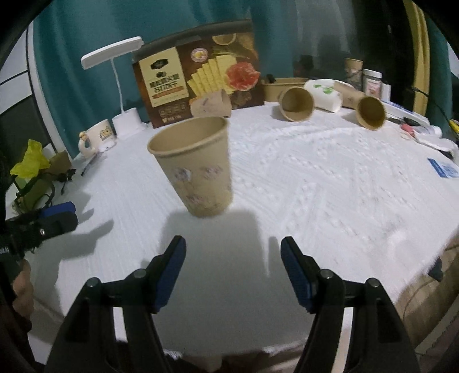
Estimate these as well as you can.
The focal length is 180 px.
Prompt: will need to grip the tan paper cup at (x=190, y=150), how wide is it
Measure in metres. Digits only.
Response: 0.057

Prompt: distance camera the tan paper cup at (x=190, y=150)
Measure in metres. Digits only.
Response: 0.119

